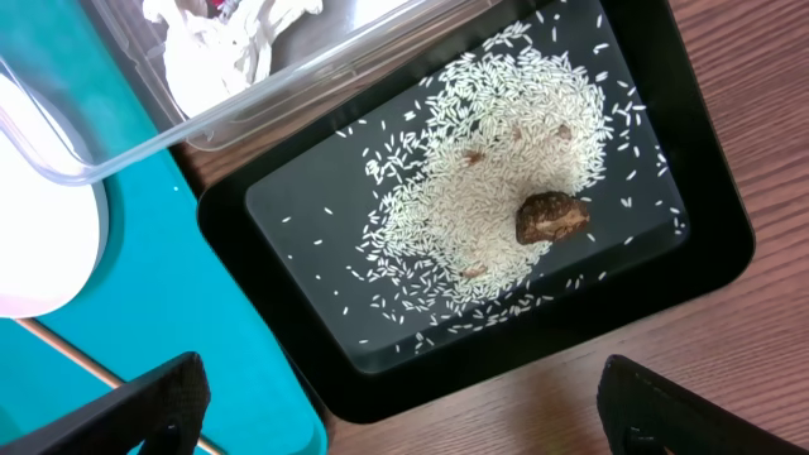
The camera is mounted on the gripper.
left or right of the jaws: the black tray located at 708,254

right

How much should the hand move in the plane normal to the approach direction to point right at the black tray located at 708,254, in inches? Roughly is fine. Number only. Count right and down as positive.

7, 2

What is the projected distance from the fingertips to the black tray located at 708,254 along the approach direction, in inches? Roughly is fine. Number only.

6

